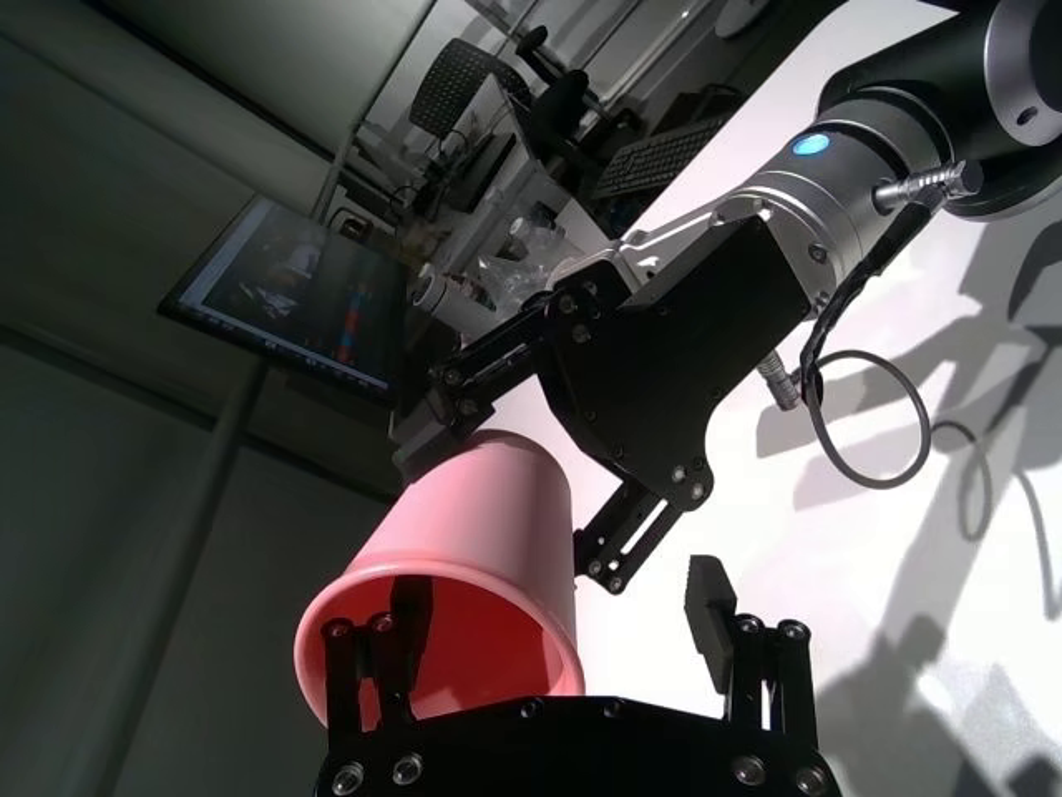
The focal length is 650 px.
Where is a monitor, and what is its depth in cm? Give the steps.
Pixel: (282, 286)
Opposite edges: (206, 252), (402, 337)
Size in the image = √((402 - 206)² + (337 - 252)²) = 214 px
True size ≈ 36.5 cm
Depth = focal length × true size / size in the image = 650 × 36.5 / 214 = 110.9 cm
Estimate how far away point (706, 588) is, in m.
0.172
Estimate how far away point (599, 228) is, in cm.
124.6
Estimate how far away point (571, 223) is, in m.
1.348
